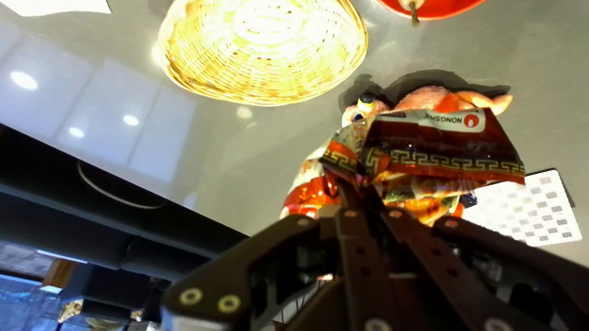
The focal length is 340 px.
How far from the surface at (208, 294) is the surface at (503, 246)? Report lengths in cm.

Approx. 9.1 cm.

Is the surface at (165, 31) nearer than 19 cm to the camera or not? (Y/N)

N.

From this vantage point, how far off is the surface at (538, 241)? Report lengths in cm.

Approx. 81.2 cm.

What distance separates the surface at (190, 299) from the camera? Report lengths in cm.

Approx. 8.3 cm.

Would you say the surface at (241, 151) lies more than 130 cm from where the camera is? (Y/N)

N.

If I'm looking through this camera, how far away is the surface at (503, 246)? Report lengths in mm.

Approx. 108 mm.

